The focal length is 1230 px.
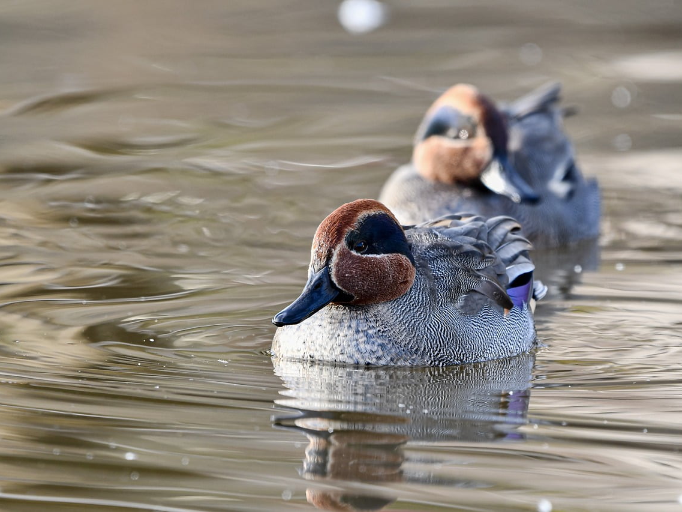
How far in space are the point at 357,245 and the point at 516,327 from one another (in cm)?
129

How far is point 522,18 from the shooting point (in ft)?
63.0

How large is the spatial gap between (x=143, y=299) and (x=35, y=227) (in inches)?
88.9

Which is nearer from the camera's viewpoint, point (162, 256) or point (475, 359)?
point (475, 359)

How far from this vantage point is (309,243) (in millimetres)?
10407

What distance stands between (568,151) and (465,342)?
15.9ft

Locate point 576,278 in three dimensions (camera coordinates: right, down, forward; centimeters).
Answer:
(189, 18, 984)

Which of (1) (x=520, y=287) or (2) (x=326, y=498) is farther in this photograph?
(1) (x=520, y=287)

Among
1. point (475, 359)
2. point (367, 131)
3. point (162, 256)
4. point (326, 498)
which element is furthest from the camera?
point (367, 131)

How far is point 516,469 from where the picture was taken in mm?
5592

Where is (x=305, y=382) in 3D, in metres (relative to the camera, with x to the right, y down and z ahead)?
(-0.20, 0.72, 6.94)

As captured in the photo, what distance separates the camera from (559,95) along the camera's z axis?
516 inches

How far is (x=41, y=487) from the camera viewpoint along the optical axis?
5.30 meters

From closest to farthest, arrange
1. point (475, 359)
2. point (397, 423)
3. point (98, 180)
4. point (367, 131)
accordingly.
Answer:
point (397, 423) → point (475, 359) → point (98, 180) → point (367, 131)

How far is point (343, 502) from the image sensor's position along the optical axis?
524 centimetres

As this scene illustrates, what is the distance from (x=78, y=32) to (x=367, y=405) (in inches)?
489

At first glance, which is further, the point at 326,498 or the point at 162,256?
the point at 162,256

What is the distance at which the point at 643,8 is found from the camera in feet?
63.6

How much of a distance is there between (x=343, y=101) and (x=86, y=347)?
27.4 feet

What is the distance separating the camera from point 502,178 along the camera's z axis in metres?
10.7

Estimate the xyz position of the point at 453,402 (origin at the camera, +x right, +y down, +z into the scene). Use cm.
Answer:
(62, 80, 673)

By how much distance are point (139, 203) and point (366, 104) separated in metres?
4.73

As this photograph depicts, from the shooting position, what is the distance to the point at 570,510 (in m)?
5.15
